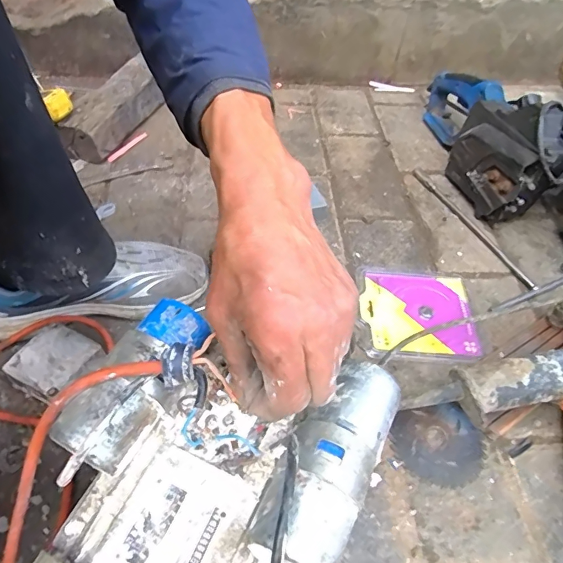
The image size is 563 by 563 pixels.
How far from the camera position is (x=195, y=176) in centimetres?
75.5

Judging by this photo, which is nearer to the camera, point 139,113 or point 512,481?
point 512,481

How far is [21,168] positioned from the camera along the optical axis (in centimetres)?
30.0

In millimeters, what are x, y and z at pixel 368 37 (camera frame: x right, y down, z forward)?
(195, -545, 975)

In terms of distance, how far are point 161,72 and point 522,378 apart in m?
0.421

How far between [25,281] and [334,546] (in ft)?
1.086

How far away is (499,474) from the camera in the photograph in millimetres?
465

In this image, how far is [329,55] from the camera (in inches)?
38.12

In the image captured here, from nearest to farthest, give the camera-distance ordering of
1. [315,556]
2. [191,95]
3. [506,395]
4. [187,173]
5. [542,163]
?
[315,556] < [191,95] < [506,395] < [542,163] < [187,173]

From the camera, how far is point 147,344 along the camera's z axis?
29.4cm

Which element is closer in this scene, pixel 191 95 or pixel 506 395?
pixel 191 95

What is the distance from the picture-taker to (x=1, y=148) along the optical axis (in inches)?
11.42

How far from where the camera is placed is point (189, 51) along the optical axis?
0.287m

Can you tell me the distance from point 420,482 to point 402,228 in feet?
1.271

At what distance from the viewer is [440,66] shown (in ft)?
3.416

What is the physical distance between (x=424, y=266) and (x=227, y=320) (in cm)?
46.5

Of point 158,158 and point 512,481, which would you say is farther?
point 158,158

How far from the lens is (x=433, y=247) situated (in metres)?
0.681

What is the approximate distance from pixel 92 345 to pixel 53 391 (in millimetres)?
60

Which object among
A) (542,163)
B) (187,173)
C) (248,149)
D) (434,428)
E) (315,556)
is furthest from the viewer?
(187,173)

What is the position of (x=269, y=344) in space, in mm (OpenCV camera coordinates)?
(-6, 33, 226)

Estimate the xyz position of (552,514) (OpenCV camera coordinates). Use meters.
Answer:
(0.275, 0.237, 0.443)

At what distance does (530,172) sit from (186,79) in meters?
0.541
